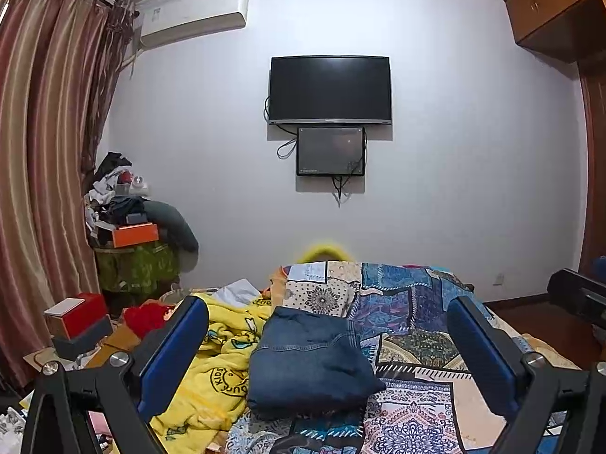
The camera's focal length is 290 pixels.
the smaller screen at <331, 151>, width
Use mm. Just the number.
383
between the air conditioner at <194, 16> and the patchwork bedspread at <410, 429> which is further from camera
air conditioner
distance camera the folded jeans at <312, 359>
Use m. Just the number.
0.483
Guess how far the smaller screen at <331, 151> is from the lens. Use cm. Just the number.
159.0
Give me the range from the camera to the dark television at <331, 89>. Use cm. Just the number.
154.3
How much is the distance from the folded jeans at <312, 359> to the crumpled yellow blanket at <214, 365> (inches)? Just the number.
9.1
